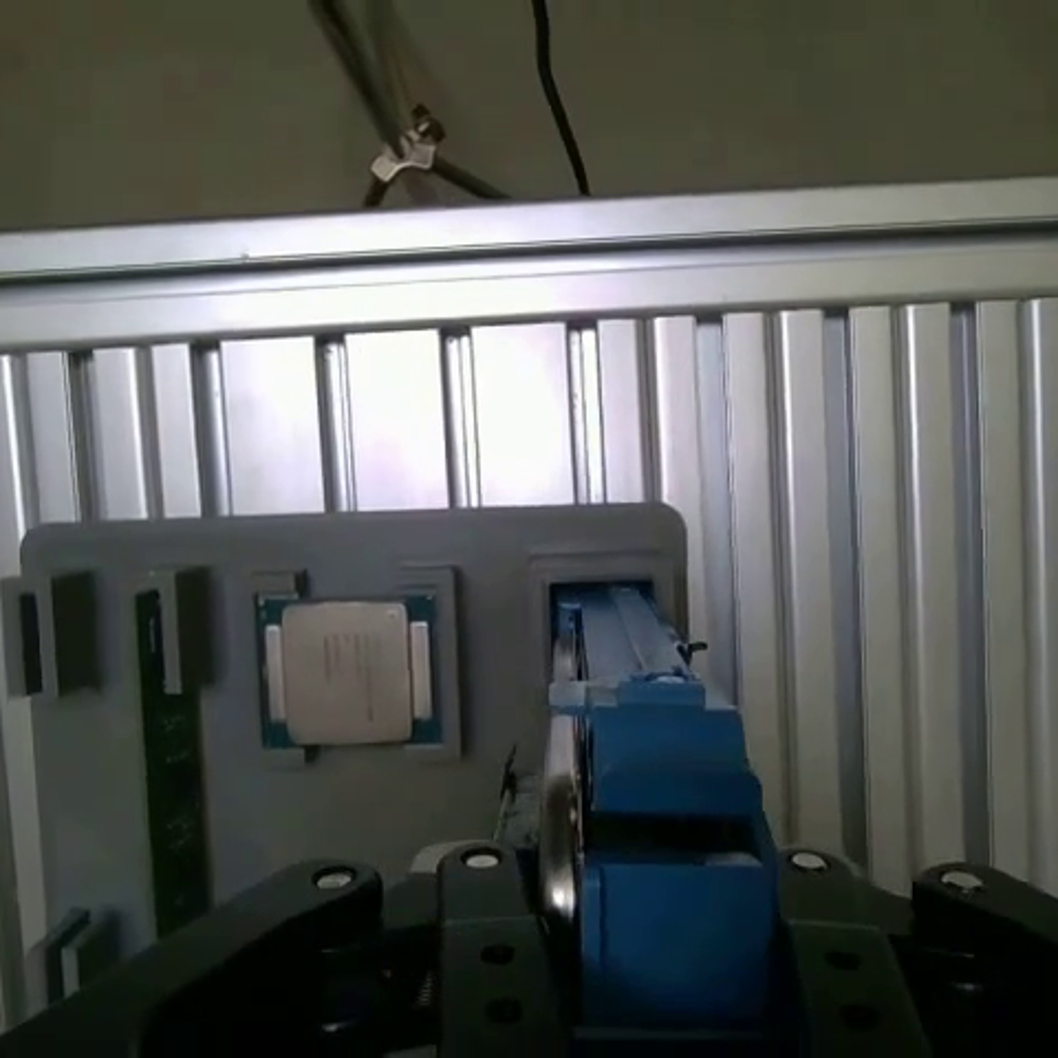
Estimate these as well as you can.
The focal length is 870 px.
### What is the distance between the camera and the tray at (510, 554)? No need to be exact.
Approximately 265 mm.

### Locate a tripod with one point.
Tripod not found.

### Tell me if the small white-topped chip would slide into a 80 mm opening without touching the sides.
Yes.

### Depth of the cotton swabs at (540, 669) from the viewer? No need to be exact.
Cotton swabs not visible.

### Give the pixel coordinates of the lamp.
Can't see any lamp.

